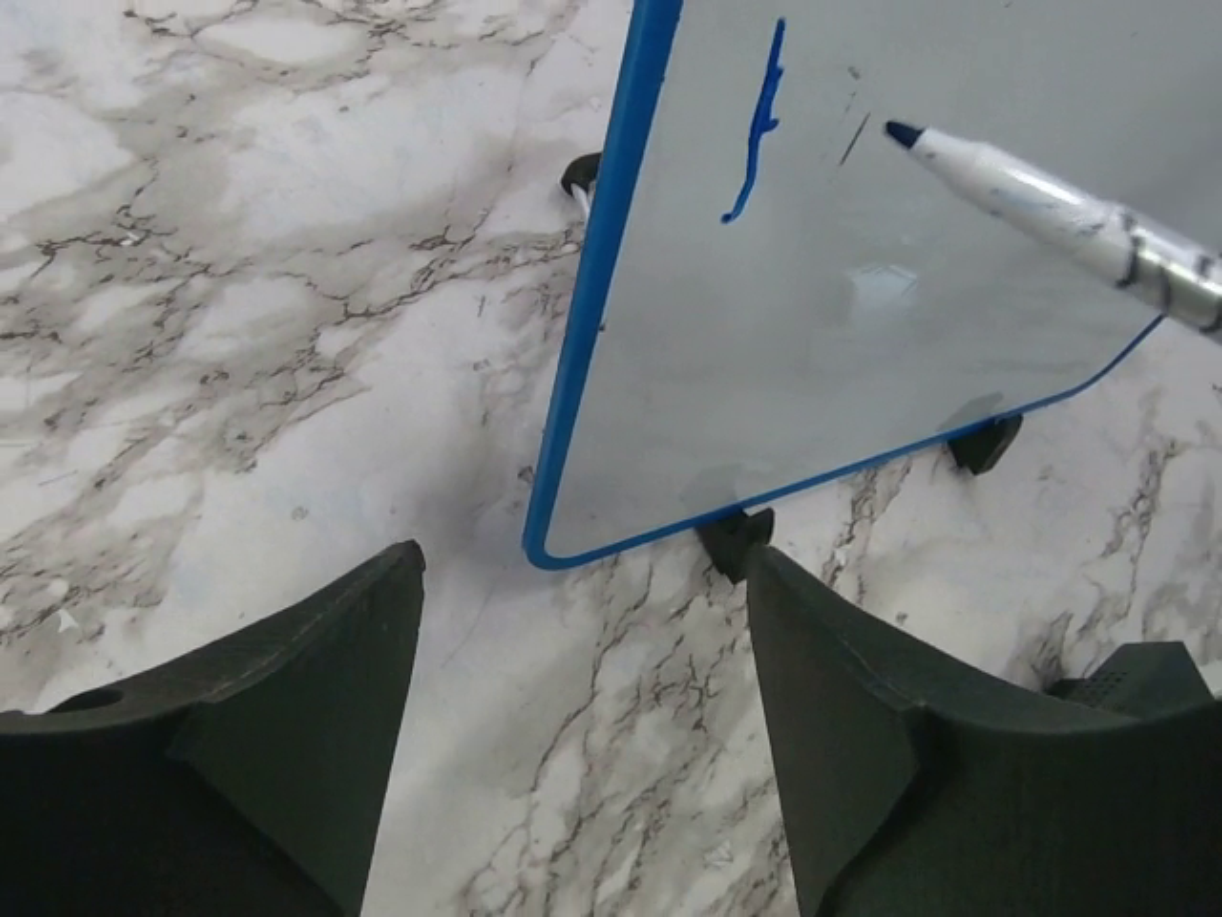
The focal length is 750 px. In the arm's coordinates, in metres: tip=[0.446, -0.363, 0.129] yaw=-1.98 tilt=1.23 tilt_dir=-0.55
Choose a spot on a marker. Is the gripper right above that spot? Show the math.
Marker: pixel (1110, 239)
Going straight down, the gripper lands at: (475, 626)
Error right in the picture ≈ 0.053 m
Error up in the picture ≈ 0.036 m
Picture right, in the arm's axes = (cos(yaw), sin(yaw)) = (cos(-1.98), sin(-1.98)) = (-0.398, -0.917)
Picture up, in the arm's axes = (-sin(yaw), cos(yaw)) = (0.917, -0.398)
Move = error right * picture right + error up * picture up = 0.053 * (-0.398, -0.917) + 0.036 * (0.917, -0.398) = (0.012, -0.063) m
Goal = tip + move = (0.446, -0.363) + (0.012, -0.063) = (0.458, -0.426) m
Distance to move = sqrt(0.012^2 + (-0.063)^2) = 0.064 m
Lined up (within 0.02 m)? 0.064 >= 0.02, so no
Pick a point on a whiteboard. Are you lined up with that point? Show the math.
Whiteboard: pixel (808, 339)
Going straight down, the gripper lands at: (475, 626)
Error right in the picture ≈ 0.065 m
Error up in the picture ≈ 0.066 m
Picture right, in the arm's axes = (cos(yaw), sin(yaw)) = (cos(-1.98), sin(-1.98)) = (-0.398, -0.917)
Picture up, in the arm's axes = (-sin(yaw), cos(yaw)) = (0.917, -0.398)
Move = error right * picture right + error up * picture up = 0.065 * (-0.398, -0.917) + 0.066 * (0.917, -0.398) = (0.035, -0.086) m
Goal = tip + move = (0.446, -0.363) + (0.035, -0.086) = (0.481, -0.449) m
Distance to move = sqrt(0.035^2 + (-0.086)^2) = 0.093 m
Lined up (within 0.02 m)? 0.093 >= 0.02, so no
